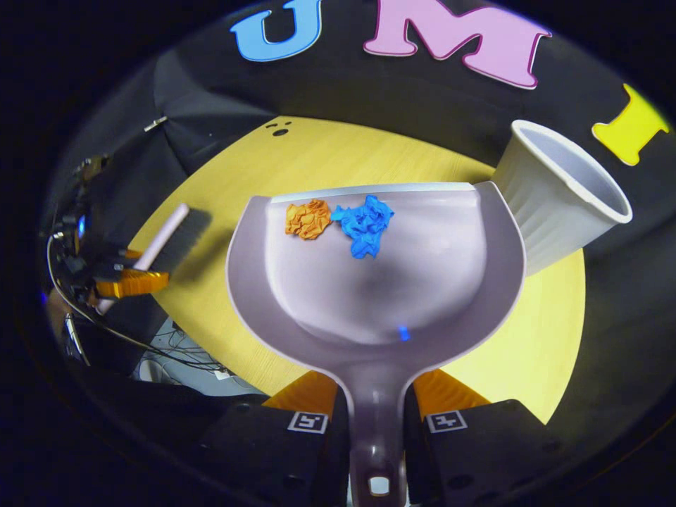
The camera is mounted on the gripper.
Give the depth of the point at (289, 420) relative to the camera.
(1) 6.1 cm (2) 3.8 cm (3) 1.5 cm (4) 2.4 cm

(1) 6.1 cm

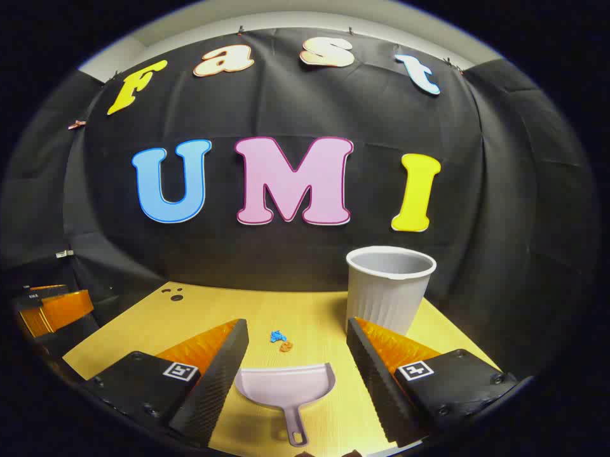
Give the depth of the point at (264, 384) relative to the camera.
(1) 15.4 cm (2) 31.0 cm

(2) 31.0 cm

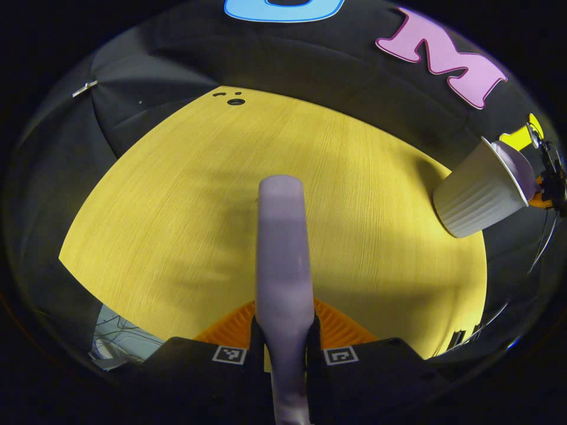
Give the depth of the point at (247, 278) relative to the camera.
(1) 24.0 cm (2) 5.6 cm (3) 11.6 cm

(1) 24.0 cm

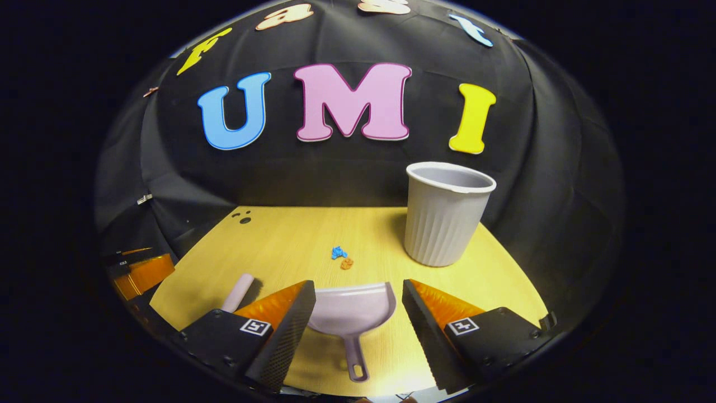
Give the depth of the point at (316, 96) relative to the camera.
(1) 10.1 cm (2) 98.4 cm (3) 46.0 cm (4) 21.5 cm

(3) 46.0 cm

